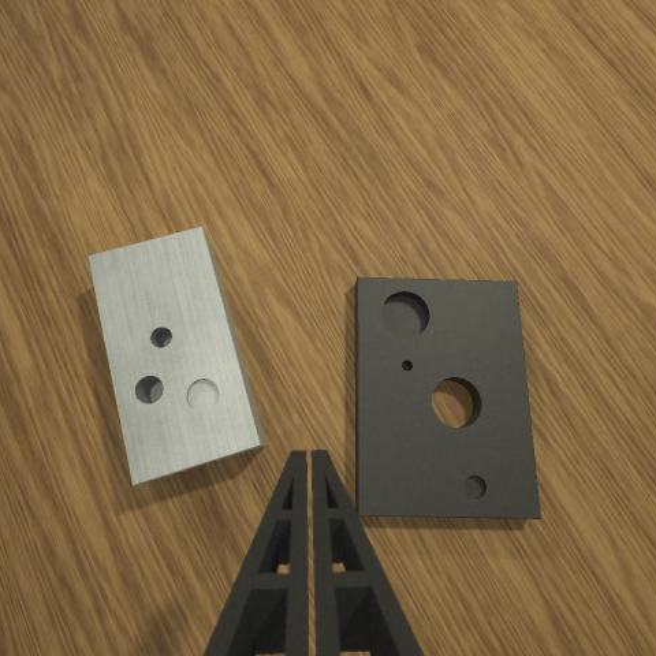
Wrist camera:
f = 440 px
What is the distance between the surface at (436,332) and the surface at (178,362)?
12.6 cm

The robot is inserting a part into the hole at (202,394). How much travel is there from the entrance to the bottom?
0.3 cm

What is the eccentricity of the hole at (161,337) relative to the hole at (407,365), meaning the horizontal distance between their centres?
11.7 cm

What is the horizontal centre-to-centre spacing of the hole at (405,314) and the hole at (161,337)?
11.9 cm

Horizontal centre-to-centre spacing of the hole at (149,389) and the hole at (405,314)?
12.7 cm

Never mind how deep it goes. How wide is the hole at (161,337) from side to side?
1.0 cm

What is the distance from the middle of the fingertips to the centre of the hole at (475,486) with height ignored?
7.9 cm

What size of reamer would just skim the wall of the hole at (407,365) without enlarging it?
0.6 cm

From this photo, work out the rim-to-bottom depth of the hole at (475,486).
0.4 cm

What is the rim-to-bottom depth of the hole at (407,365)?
0.8 cm

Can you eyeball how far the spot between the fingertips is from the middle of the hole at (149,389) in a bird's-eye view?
7.6 cm

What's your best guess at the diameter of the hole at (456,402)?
2.5 cm

